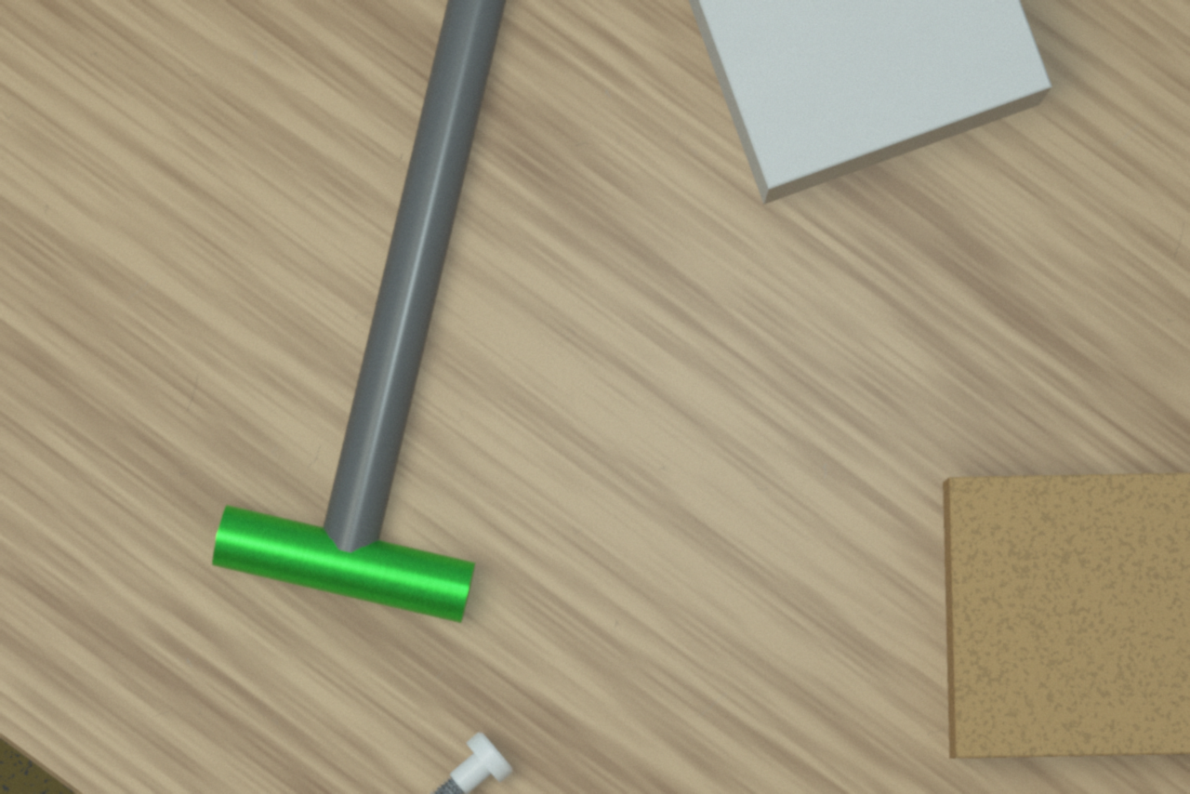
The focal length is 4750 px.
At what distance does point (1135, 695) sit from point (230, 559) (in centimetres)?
39.0

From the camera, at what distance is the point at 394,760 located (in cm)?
204.9

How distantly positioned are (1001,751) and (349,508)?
0.974 feet

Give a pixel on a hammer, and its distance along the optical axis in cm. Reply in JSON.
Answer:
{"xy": [390, 367], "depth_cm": 203.7}

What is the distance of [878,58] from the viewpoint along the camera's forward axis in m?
2.017

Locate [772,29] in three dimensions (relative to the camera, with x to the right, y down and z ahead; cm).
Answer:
(7.5, -15.6, 201.8)

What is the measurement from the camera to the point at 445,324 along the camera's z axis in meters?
2.064

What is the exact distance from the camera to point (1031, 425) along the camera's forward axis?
6.763ft

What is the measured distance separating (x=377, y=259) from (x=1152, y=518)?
35.3 centimetres

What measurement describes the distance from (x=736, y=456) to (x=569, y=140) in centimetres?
15.6

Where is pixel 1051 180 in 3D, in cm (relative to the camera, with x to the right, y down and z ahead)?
(19.9, -9.4, 207.0)

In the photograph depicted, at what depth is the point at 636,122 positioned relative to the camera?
81.56 inches

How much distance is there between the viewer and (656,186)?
81.47 inches

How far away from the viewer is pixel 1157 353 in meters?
2.064

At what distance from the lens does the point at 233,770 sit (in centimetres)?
204.9
